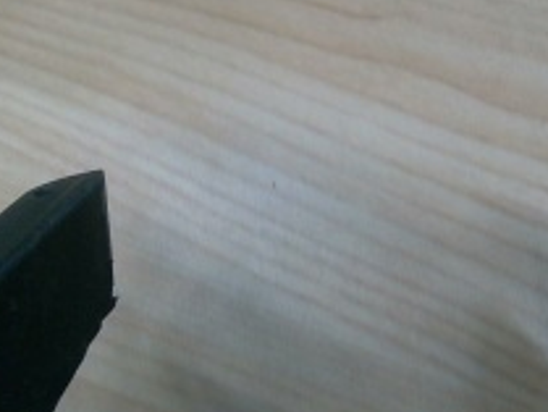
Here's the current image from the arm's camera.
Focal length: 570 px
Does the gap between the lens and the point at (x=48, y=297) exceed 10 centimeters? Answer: No.
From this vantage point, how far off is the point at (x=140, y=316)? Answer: About 11.7 centimeters from the camera.
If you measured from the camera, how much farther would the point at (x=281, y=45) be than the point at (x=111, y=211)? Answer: Approximately 2.1 centimeters.
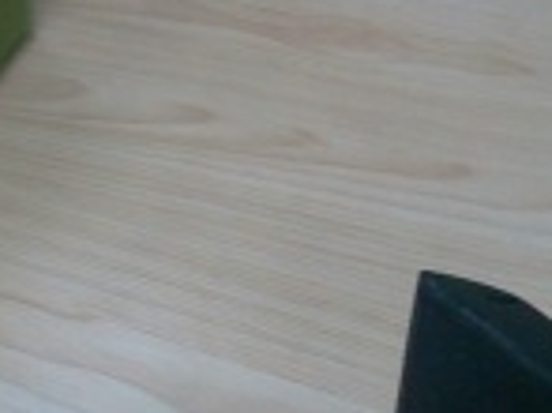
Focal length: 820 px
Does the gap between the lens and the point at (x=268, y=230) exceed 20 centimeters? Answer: Yes.
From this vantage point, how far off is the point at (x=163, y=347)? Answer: About 21.8 centimeters from the camera.
